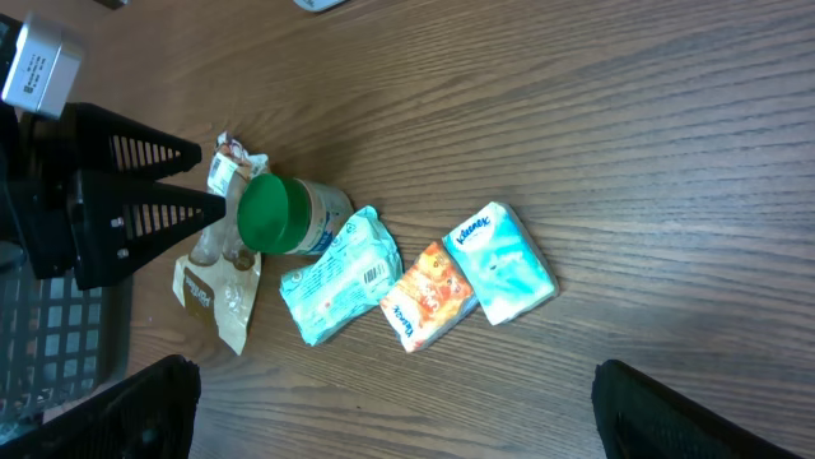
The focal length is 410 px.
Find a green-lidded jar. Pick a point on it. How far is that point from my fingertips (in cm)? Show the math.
Where the fingertips would meet: at (402, 379), depth ≈ 9.5 cm
Green-lidded jar: at (296, 211), depth ≈ 32.8 cm
Forward = object depth - fingertip depth = 32.8 - 9.5 = 23.3 cm
Right of the fingertips ≈ -8.5 cm
Down from the fingertips ≈ -4.8 cm
Straight-line distance = sqrt(forward^2 + right^2 + down^2) = sqrt(23.3^2 + (-8.5)^2 + (-4.8)^2) = 25.3 cm
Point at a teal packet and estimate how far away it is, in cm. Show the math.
Position in the image: (333, 291)
Edges: (295, 320), (391, 236)
Span in the image = sqrt((391 - 295)^2 + (320 - 236)^2) = 128 px
Real span ≈ 11.6 cm
Distance from the camera = focal length * real span / span in the image = 410 * 11.6 / 128 = 37.2 cm
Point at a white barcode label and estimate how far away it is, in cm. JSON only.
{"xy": [224, 166], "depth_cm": 46.3}
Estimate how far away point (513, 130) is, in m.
0.314
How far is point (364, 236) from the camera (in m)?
0.357
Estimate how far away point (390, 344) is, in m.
0.359
